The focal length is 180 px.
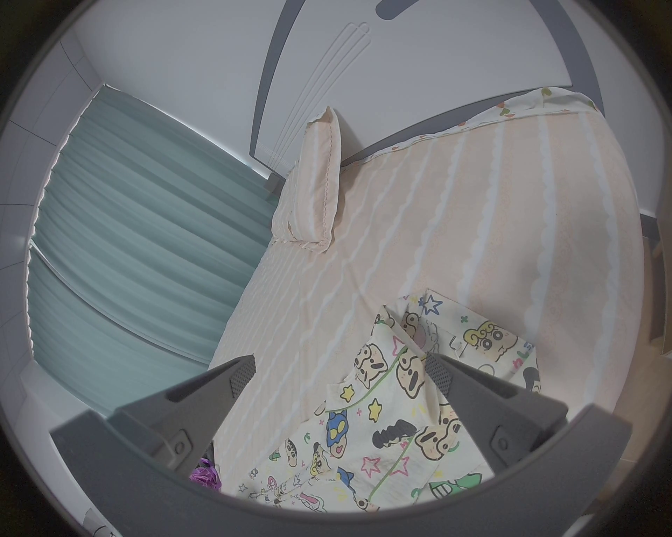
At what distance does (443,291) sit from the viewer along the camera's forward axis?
0.19 meters

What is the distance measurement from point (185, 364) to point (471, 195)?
7.158ft

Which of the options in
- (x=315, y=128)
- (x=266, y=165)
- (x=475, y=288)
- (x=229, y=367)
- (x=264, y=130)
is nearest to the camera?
(x=229, y=367)

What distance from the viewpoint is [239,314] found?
0.99 m

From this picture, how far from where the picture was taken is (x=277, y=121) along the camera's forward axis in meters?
0.61

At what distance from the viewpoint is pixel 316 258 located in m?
0.48

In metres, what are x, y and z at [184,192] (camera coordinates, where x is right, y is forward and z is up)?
(-1.198, 1.105, 0.606)

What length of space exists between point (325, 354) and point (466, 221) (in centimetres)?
28.9

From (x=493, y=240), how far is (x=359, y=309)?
203mm

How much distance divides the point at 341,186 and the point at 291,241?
28.4cm

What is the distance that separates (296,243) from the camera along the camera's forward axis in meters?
0.67

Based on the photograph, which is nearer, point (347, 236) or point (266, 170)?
point (347, 236)

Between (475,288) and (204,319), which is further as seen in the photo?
(204,319)

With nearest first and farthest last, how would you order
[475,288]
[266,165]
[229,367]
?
[229,367] → [475,288] → [266,165]

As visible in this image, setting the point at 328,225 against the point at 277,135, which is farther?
the point at 277,135

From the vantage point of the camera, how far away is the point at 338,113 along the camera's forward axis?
437 millimetres

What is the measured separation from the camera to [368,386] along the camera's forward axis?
17.3 cm

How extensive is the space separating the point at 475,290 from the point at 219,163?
1.77m

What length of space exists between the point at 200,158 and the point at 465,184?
5.744ft

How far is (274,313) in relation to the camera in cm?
53.6

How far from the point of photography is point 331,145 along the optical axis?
46.8cm

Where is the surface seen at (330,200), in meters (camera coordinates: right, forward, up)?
(-0.014, 0.494, 0.194)

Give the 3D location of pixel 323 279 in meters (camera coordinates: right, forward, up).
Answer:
(-0.028, 0.404, -0.023)
